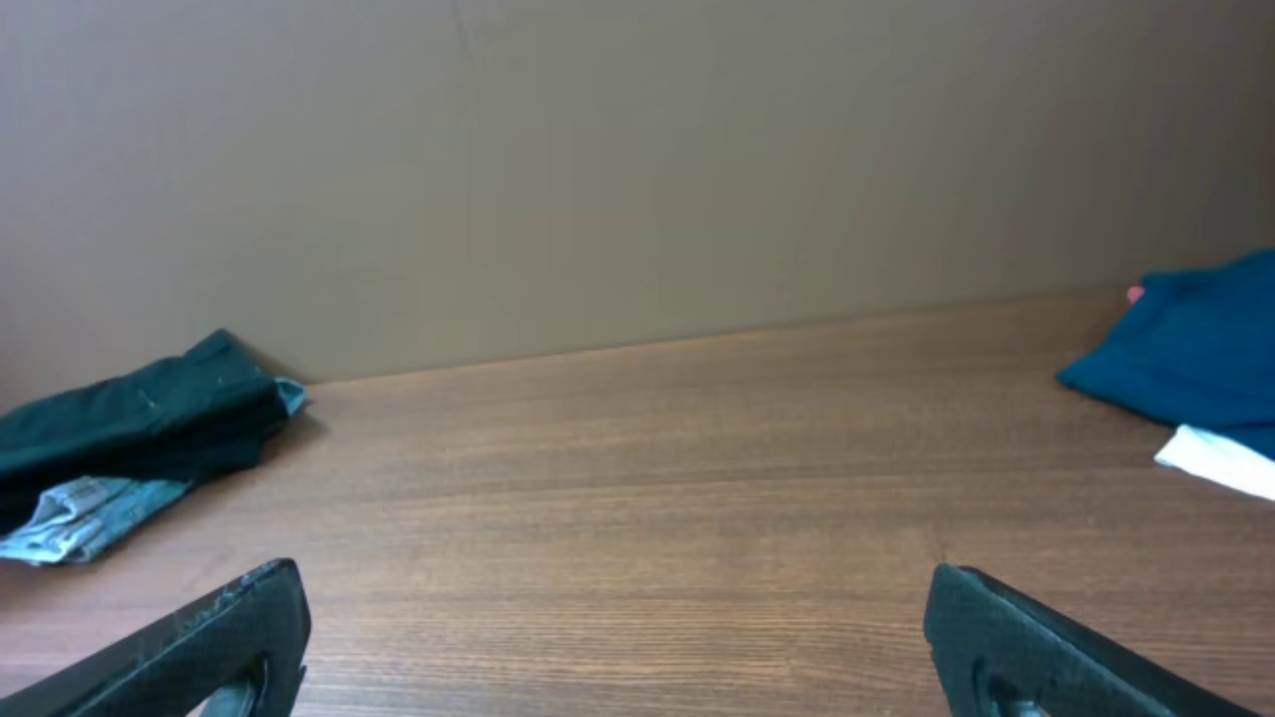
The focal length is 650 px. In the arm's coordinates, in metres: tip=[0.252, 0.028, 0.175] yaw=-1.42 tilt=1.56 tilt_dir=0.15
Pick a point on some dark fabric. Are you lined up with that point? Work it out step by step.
Dark fabric: at (1180, 367)
Spot straight below the gripper: below the image
Error right in the image ≈ 0.293 m
Error up in the image ≈ 0.267 m
Image right, in the arm's axes = (cos(yaw), sin(yaw)) = (cos(-1.42), sin(-1.42)) = (0.150, -0.989)
Image up, in the arm's axes = (-sin(yaw), cos(yaw)) = (0.989, 0.150)
Move = error right * image right + error up * image up = 0.293 * (0.150, -0.989) + 0.267 * (0.989, 0.150) = (0.308, -0.250) m
New position = tip + move = (0.252, 0.028) + (0.308, -0.250) = (0.560, -0.222) m
Length of the move = sqrt(0.308^2 + (-0.250)^2) = 0.397 m
Lined up (within 0.02 m)? 0.397 >= 0.02, so no
